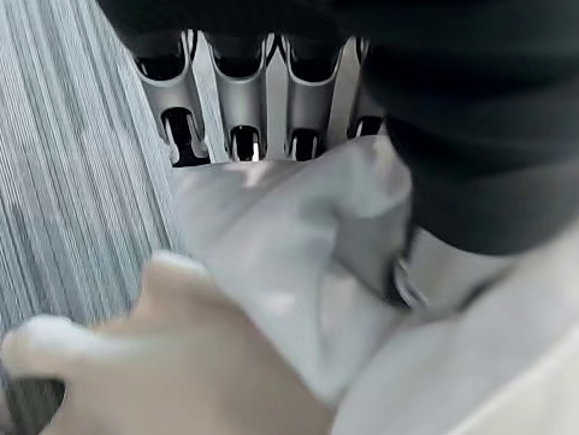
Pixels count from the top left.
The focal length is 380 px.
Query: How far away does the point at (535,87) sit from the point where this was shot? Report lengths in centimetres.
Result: 5.3 centimetres
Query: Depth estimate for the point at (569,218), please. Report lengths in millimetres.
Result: 77 millimetres
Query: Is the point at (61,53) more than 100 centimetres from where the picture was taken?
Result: no
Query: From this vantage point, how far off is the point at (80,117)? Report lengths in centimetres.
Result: 65.4 centimetres
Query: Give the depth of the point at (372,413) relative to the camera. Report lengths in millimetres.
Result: 104 millimetres
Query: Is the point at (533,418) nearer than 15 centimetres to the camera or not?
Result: yes
